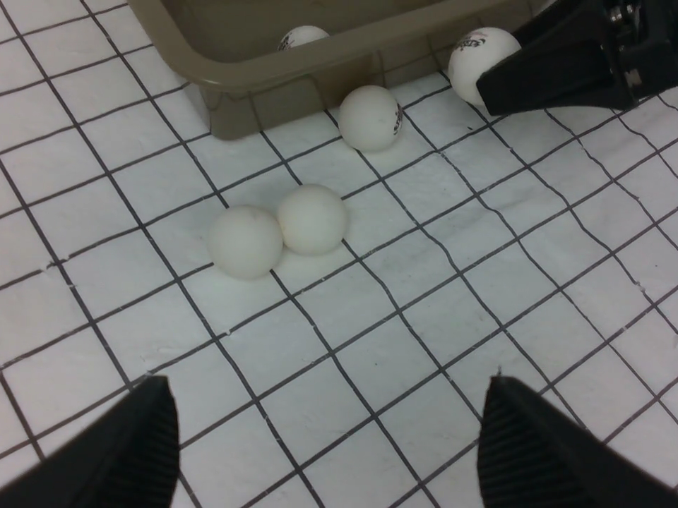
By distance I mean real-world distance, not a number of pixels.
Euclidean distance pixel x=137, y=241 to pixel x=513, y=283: 8.6 inches
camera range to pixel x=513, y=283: 15.0 inches
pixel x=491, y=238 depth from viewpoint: 15.5 inches
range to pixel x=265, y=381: 12.7 inches
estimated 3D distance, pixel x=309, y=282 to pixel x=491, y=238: 4.7 inches
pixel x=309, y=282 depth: 13.9 inches
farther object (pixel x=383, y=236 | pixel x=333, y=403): Pixel x=383, y=236
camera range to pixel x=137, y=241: 13.6 inches
